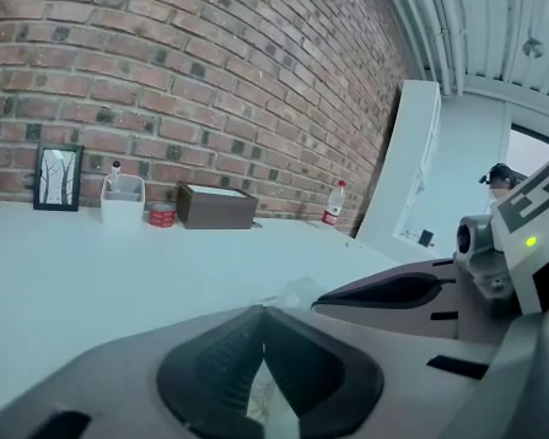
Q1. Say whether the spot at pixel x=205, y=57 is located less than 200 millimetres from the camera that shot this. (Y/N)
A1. N

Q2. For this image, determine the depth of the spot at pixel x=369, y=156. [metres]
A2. 1.136

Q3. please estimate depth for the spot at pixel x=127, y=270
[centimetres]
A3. 23.0

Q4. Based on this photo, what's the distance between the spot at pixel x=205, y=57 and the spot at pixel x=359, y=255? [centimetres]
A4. 78.2

